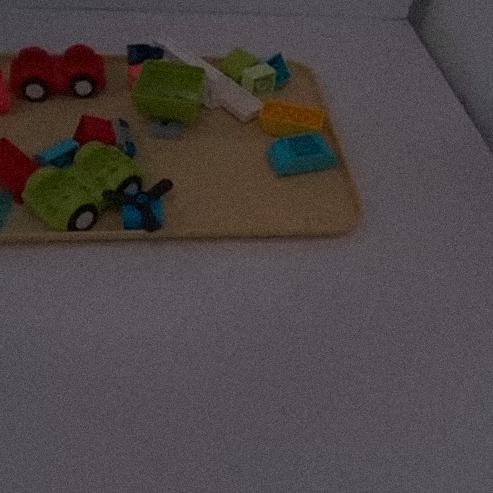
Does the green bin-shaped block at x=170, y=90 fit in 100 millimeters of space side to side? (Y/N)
Y.
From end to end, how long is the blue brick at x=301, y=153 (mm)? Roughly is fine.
62 millimeters.
